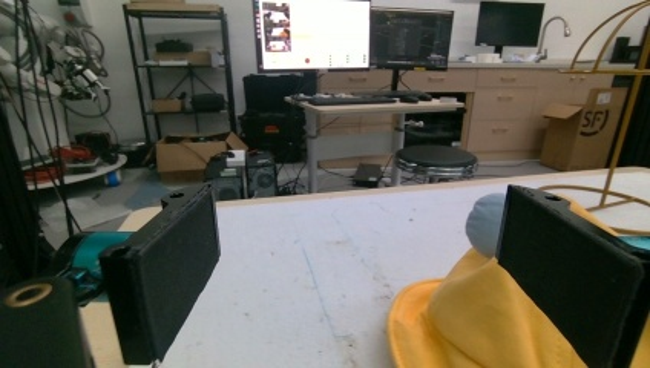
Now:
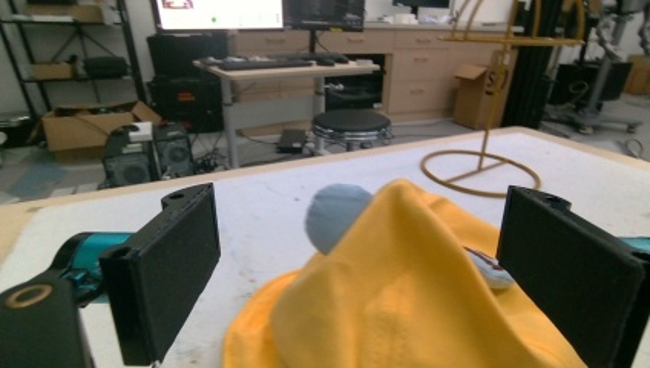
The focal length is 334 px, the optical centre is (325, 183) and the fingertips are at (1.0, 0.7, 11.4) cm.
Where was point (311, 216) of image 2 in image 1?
[474, 220]
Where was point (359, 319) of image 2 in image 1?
[533, 315]
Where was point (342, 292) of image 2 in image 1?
[514, 287]
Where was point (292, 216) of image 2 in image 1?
[410, 233]
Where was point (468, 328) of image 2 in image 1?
out of view
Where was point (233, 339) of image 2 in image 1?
[396, 326]
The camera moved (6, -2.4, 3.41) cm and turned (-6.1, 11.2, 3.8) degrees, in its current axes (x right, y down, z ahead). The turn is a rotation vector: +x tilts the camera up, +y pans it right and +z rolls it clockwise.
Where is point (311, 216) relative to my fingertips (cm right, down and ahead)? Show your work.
Same point in image 1: (474, 220)
Lens distortion: small
With the camera's turn undone = (474, 220) rotated by (6.1, -11.2, -3.8) degrees = (401, 176)
Shift in x = 401 − 311 = 90 px
Pixels from centre = 401 − 325 = 76 px
Depth = (focal length × move right − pixels from centre × move ahead) ÷ shift = (334 × 6 − 76 × 3.41) ÷ 90 = (2004 − 259.16) ÷ 90 = 1744.84 ÷ 90 = 19.4 cm
Right of the camera = (x − centre x) × depth ÷ focal length = (311 − 325) × 19.4 ÷ 334 = -0.8 cm
Down from the camera = (y − centre y) × depth ÷ focal length = (216 − 183) × 19.4 ÷ 334 = 1.9 cm
From the fingertips = (right, down, depth) − fingertips = (-0.8, 1.9, 19.4) − (1.0, 0.7, 11.4) = (-1.8, 1.2, 8.0) cm
Is that point where the fingertips would close? no
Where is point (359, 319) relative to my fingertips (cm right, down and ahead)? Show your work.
Same point in image 1: (533, 315)
Lens distortion: small
With the camera's turn undone = (533, 315) rotated by (6.1, -11.2, -3.8) degrees = (452, 255)
Shift in x = 452 − 359 = 93 px
Pixels from centre = 452 − 325 = 127 px
Depth = (focal length × move right − pixels from centre × move ahead) ÷ shift = (334 × 6 − 127 × 3.41) ÷ 93 = (2004 − 433.07) ÷ 93 = 1570.93 ÷ 93 = 16.9 cm
Right of the camera = (x − centre x) × depth ÷ focal length = (359 − 325) × 16.9 ÷ 334 = 1.7 cm
Down from the camera = (y − centre y) × depth ÷ focal length = (319 − 183) × 16.9 ÷ 334 = 6.9 cm
From the fingertips = (right, down, depth) − fingertips = (1.7, 6.9, 16.9) − (1.0, 0.7, 11.4) = (0.7, 6.2, 5.5) cm
Is that point where the fingertips would close? no
